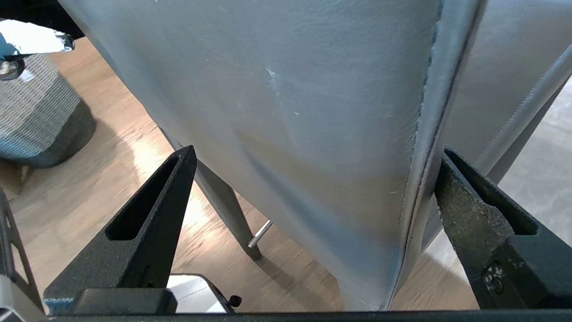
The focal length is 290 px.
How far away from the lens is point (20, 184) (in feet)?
3.985

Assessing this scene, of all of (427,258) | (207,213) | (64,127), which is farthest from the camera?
(64,127)

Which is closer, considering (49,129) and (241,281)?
(241,281)

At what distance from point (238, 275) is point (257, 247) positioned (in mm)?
89

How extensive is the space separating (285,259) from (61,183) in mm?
1008

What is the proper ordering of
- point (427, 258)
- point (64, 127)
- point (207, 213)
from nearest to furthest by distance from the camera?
point (427, 258) < point (207, 213) < point (64, 127)

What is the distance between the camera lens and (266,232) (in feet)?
2.768

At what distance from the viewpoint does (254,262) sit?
795mm

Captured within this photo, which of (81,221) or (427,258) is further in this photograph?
(81,221)

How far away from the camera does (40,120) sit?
1.084m

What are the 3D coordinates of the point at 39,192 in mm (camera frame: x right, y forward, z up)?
(-1002, 1168, -119)

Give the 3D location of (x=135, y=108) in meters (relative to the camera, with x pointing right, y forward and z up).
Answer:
(-0.710, 1.352, 0.257)

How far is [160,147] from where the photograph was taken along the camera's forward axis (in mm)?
1145

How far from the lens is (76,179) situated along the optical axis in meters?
1.163

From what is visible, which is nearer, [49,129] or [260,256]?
[260,256]

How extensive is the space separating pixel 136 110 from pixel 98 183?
15.59 inches

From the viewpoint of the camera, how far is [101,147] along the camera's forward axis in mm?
1244

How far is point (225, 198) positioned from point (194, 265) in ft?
1.181

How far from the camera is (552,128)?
0.895m

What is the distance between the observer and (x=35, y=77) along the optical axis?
1054 mm

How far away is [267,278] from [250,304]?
73mm

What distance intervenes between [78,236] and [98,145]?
435 millimetres

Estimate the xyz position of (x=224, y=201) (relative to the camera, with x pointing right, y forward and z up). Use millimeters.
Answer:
(-126, 580, -76)
